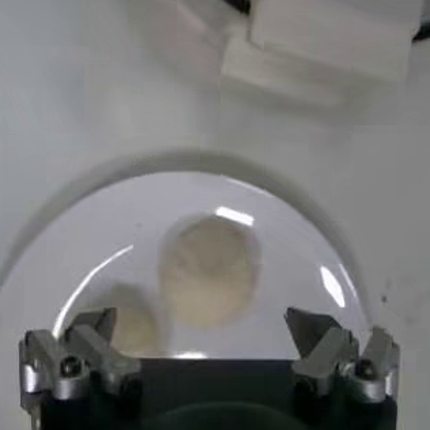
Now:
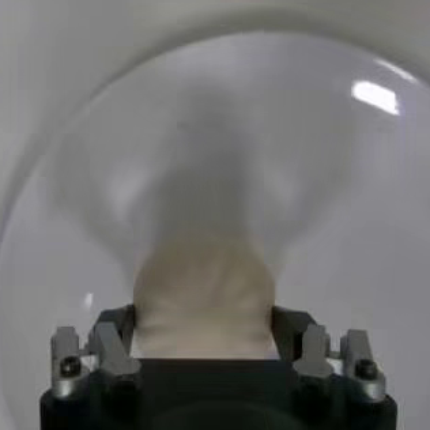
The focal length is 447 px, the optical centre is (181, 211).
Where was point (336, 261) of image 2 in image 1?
[239, 334]
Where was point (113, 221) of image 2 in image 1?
[83, 284]
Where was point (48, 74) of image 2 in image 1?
[54, 175]
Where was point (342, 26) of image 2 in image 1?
[261, 169]
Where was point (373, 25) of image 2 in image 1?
[283, 171]
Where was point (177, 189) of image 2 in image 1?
[131, 267]
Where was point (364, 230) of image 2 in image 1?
[261, 313]
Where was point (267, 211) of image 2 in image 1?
[193, 291]
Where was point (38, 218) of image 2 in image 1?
[31, 275]
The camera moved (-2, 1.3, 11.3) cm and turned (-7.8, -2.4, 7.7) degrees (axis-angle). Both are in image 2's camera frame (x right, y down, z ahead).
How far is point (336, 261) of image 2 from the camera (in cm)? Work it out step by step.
Same point in image 1: (239, 334)
Lens distortion: small
With the camera's turn undone = (239, 334) rotated by (7.8, 2.4, -7.7) degrees = (268, 261)
Parallax in x = 268 - 336 = -68 px
Pixels from centre = 268 - 181 = 87 px
Depth = (focal length * move right - pixels from centre * move ahead) / parallax = (447 * (-2) - 87 * 11.3) / (-68) = (-894 - 983.1) / (-68) = -1877.1 / (-68) = 27.6 cm
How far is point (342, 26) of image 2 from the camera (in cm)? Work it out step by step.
Same point in image 1: (261, 169)
Lens distortion: small
With the camera's turn undone = (261, 169) rotated by (7.8, 2.4, -7.7) degrees = (272, 94)
Parallax in x = 272 - 342 = -70 px
Pixels from centre = 272 - 181 = 91 px
Depth = (focal length * move right - pixels from centre * move ahead) / parallax = (447 * (-2) - 91 * 11.3) / (-70) = (-894 - 1028.3) / (-70) = -1922.3 / (-70) = 27.5 cm
